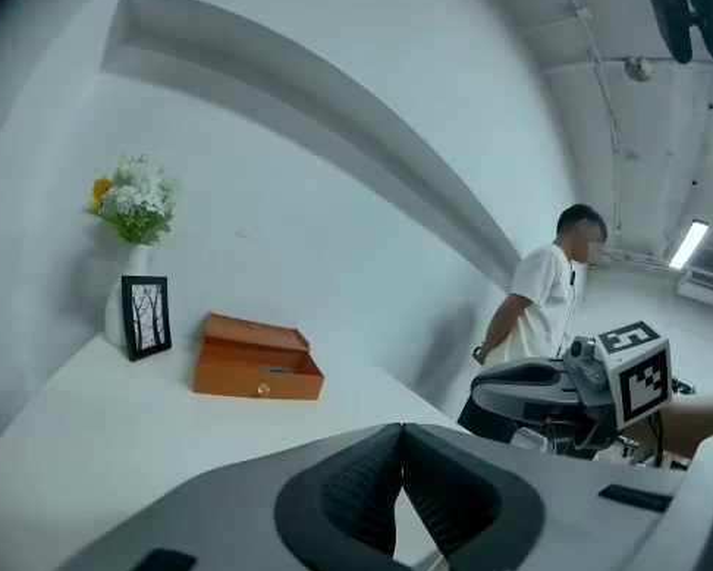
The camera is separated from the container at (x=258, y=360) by 58.1 centimeters.
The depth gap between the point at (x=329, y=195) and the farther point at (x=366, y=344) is 17.5 centimeters.
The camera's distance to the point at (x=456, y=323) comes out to 126.3 centimeters.
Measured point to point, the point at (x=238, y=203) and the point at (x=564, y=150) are 301.8 centimeters apart.
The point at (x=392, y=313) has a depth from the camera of 98.8 centimeters.
